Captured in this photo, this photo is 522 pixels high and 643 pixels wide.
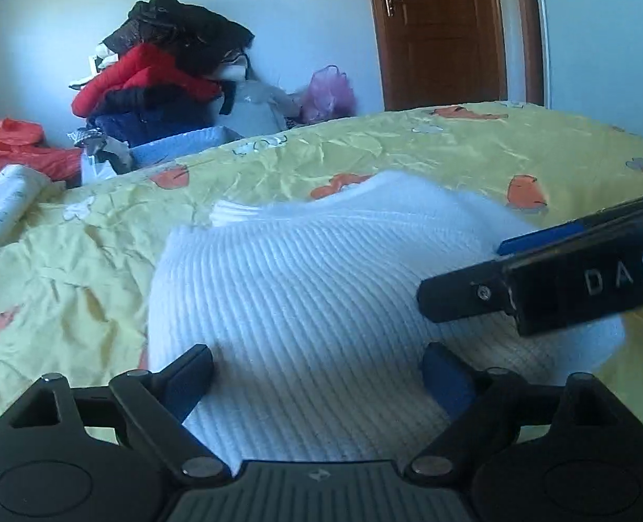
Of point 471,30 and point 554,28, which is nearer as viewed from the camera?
point 554,28

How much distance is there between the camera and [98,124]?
1.468 m

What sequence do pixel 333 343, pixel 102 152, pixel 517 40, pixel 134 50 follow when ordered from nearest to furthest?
pixel 333 343, pixel 102 152, pixel 134 50, pixel 517 40

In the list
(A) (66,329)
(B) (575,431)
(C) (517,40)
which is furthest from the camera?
(C) (517,40)

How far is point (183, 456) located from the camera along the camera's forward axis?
0.208 ft

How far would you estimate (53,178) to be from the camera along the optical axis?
767mm

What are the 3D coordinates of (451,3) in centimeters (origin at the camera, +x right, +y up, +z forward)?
(82.7, 163.4, 200.5)

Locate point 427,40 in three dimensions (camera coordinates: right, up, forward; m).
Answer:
(0.664, 1.384, 2.121)

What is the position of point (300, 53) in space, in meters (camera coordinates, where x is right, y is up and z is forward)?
(-0.122, 1.245, 2.119)

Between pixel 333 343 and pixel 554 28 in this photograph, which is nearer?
pixel 333 343

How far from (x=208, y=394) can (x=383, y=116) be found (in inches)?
28.49

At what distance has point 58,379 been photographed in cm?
8.3

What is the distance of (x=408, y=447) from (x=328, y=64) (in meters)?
2.406

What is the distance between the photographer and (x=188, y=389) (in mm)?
117

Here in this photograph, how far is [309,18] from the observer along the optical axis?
6.622ft

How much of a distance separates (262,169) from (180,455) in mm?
517

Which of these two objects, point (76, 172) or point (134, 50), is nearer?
point (76, 172)

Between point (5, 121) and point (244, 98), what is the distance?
1.232 m

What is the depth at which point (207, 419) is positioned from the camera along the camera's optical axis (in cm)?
12.3

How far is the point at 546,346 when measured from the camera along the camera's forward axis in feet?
0.451

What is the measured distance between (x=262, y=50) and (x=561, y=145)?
6.700 feet

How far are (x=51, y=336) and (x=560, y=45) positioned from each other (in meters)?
1.597

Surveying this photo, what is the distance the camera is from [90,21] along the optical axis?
5.864ft
